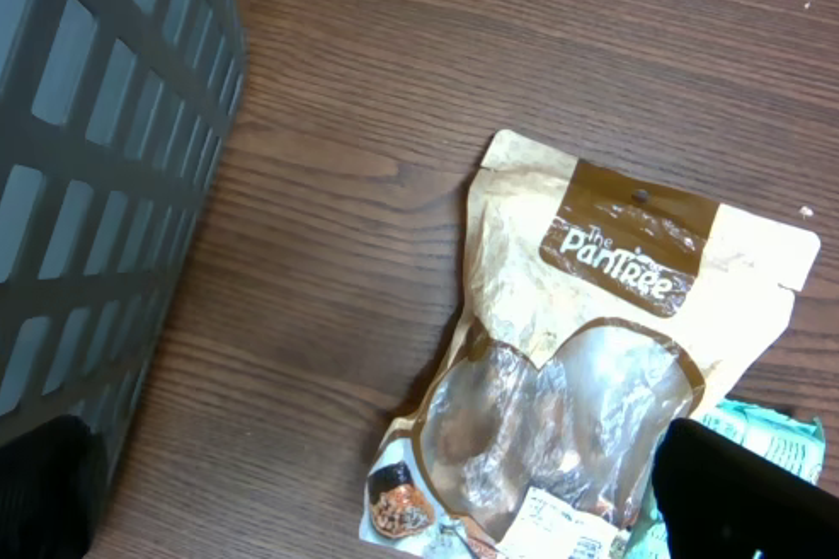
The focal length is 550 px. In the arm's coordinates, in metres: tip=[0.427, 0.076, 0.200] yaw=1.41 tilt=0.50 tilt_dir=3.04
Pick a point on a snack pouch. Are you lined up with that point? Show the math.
Snack pouch: pixel (788, 440)
Where the gripper would land: (370, 333)
Gap right in the picture ≈ 0.201 m
Gap up in the picture ≈ -0.046 m
Picture right, in the arm's axes = (cos(yaw), sin(yaw)) = (cos(1.41), sin(1.41)) = (0.160, 0.987)
Picture up, in the arm's axes = (-sin(yaw), cos(yaw)) = (-0.987, 0.160)
Move = gap right × picture right + gap up × picture up = 0.201 × (0.160, 0.987) + (-0.046) × (-0.987, 0.160) = (0.078, 0.191) m
New position = tip + move = (0.427, 0.076) + (0.078, 0.191) = (0.505, 0.267) m
Distance to move = √(0.078² + 0.191²) = 0.206 m
Lined up (within 0.02 m)? 0.206 ≥ 0.02, so no
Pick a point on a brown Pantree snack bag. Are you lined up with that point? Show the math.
Brown Pantree snack bag: pixel (633, 280)
Where the gripper would land: (370, 333)
Gap right in the picture ≈ 0.126 m
Gap up in the picture ≈ 0.030 m
Picture right, in the arm's axes = (cos(yaw), sin(yaw)) = (cos(1.41), sin(1.41)) = (0.160, 0.987)
Picture up, in the arm's axes = (-sin(yaw), cos(yaw)) = (-0.987, 0.160)
Move = gap right × picture right + gap up × picture up = 0.126 × (0.160, 0.987) + 0.030 × (-0.987, 0.160) = (-0.009, 0.129) m
New position = tip + move = (0.427, 0.076) + (-0.009, 0.129) = (0.418, 0.205) m
Distance to move = √((-0.009)² + 0.129²) = 0.129 m
Lined up (within 0.02 m)? 0.129 ≥ 0.02, so no
